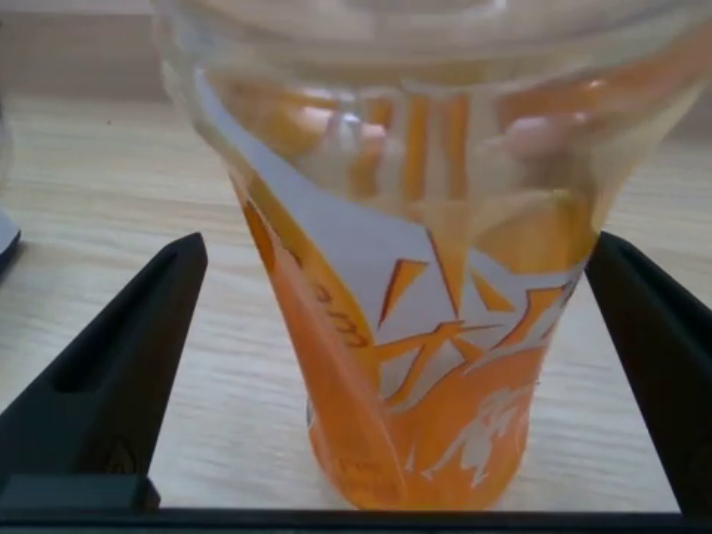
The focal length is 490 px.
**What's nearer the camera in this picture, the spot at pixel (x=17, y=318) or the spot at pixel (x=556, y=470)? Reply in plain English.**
The spot at pixel (x=556, y=470) sits closer.

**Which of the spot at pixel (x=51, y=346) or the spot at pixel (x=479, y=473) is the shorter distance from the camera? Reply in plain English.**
It looks like the spot at pixel (x=479, y=473) is nearer.

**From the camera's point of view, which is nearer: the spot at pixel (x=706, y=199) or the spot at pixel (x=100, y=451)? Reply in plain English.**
That's the spot at pixel (x=100, y=451).

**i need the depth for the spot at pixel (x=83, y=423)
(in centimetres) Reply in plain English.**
Depth: 7.4 centimetres.

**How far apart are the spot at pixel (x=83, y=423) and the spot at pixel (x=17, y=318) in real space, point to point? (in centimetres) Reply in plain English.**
Just about 19.8 centimetres.

